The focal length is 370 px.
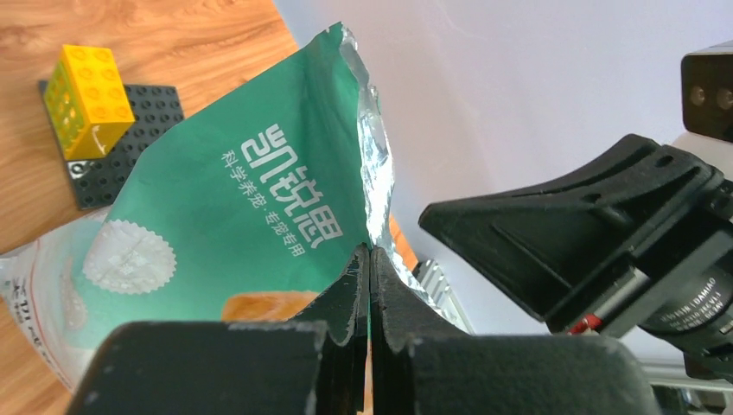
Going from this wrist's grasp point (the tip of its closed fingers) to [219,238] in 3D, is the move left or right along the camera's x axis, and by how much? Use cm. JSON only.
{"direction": "left", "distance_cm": 7.6}

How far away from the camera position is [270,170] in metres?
0.173

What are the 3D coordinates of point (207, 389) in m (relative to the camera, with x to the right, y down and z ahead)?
(-0.014, 0.015, 0.031)

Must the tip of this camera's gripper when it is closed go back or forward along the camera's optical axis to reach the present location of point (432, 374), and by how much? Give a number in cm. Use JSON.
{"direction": "back", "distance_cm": 11.7}

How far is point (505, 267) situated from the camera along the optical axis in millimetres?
189

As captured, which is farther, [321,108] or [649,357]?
[649,357]

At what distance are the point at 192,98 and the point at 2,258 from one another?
25.8cm

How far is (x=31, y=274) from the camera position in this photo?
262 millimetres

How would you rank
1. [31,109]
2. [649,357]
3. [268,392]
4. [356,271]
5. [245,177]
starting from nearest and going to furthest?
[268,392]
[356,271]
[245,177]
[31,109]
[649,357]

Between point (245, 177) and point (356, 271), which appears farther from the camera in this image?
point (245, 177)

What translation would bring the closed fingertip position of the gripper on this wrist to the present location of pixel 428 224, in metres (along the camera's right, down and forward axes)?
(0.029, -0.011, 0.041)

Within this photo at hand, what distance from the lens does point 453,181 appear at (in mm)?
683

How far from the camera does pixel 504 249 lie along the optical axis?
0.185m

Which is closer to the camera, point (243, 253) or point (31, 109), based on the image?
point (243, 253)

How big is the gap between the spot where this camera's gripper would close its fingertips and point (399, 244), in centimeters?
59.9

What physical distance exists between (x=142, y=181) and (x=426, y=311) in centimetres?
16.1

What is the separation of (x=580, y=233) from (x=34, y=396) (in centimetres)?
43.1

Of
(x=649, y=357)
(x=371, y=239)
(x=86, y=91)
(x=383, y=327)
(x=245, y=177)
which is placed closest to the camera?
(x=383, y=327)

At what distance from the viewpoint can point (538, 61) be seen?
0.524 metres

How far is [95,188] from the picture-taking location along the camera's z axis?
0.365 m

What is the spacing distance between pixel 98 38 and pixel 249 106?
367mm

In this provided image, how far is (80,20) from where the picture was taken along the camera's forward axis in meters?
0.392

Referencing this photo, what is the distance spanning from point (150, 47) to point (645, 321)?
1.768ft

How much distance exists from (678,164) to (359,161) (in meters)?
0.135

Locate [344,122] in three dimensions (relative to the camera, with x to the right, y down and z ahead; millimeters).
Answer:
(-12, -36, 150)

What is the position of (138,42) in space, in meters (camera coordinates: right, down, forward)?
(-0.275, -0.197, 0.432)

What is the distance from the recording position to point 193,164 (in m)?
0.176
